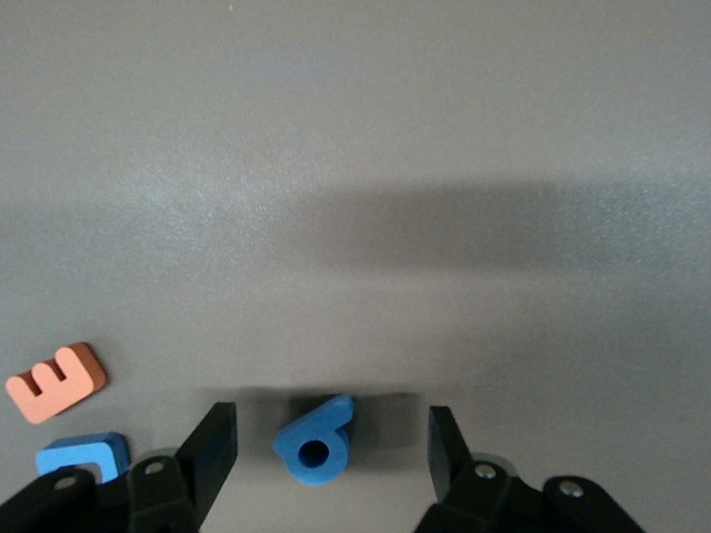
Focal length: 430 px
Q: At what distance from the camera does pixel 321,39 appear?
A: 14.9 cm
Q: In the actual world, pixel 94,433 is how far from pixel 342,92?
A: 16.3 cm
Q: Guess how far pixel 342,92 is from the lens.
A: 15.1 cm
Q: Depth order question: does pixel 173,475 come after pixel 98,268 going away from the camera?
A: nope
Q: Give me the depth of pixel 94,433.
A: 17.0 cm
Q: the camera and pixel 299,280 less than 10 cm apart?
A: nope
